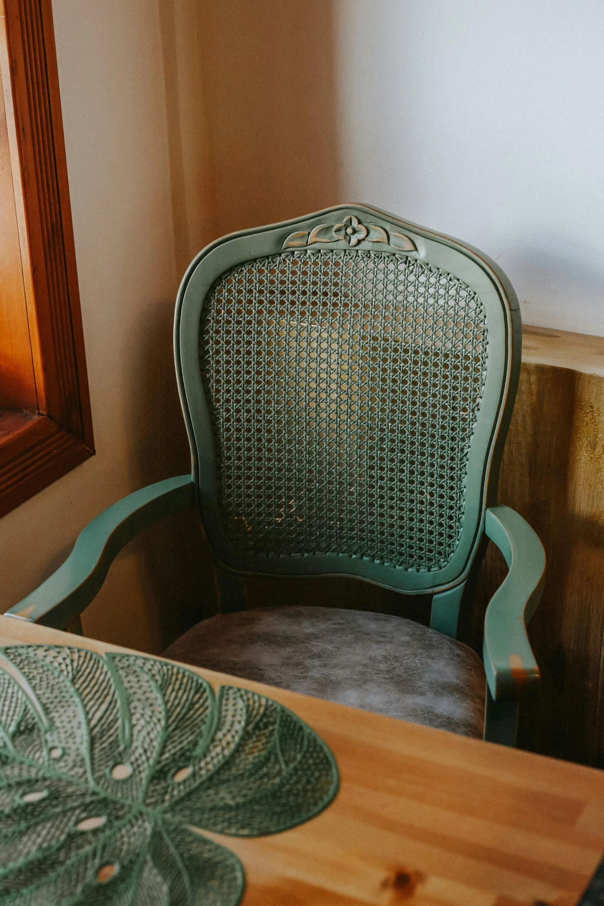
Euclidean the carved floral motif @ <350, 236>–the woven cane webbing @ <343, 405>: 25.4 cm
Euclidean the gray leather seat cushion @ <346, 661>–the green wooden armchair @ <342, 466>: 29.8 cm
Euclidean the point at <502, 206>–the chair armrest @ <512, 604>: 72.0 cm
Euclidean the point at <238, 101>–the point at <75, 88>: 37.3 cm
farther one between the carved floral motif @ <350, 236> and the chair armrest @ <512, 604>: the carved floral motif
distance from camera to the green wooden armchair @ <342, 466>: 186.3 cm
